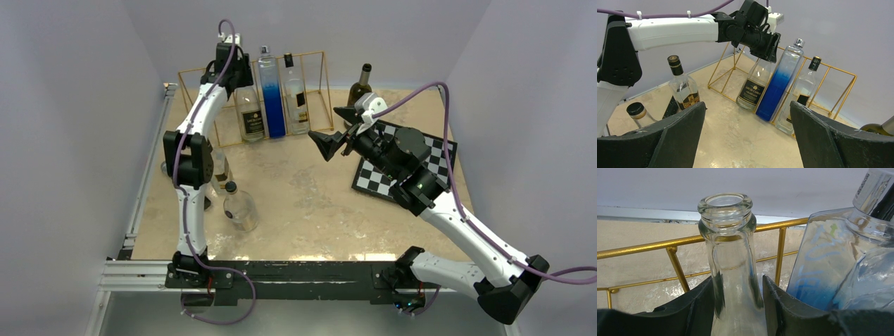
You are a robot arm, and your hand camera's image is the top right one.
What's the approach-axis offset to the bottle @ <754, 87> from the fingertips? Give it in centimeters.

29.7

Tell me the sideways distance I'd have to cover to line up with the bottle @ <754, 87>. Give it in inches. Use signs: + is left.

-1.0

